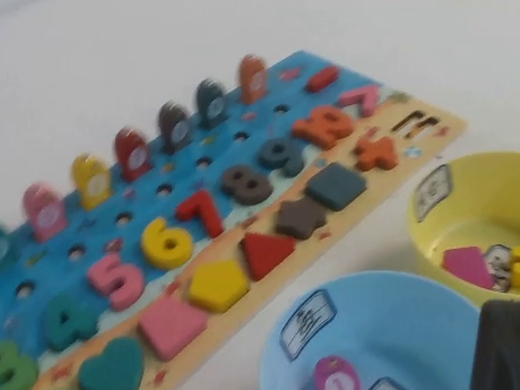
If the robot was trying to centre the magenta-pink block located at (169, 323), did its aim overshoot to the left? No.
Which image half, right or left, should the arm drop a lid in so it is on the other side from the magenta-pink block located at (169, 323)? Right.
